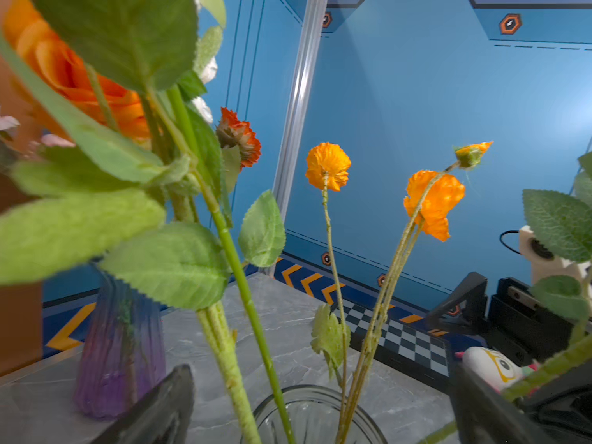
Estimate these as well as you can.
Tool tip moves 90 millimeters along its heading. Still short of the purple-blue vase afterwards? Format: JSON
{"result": true}

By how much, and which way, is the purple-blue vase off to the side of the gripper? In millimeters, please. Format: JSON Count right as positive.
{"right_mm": -264}

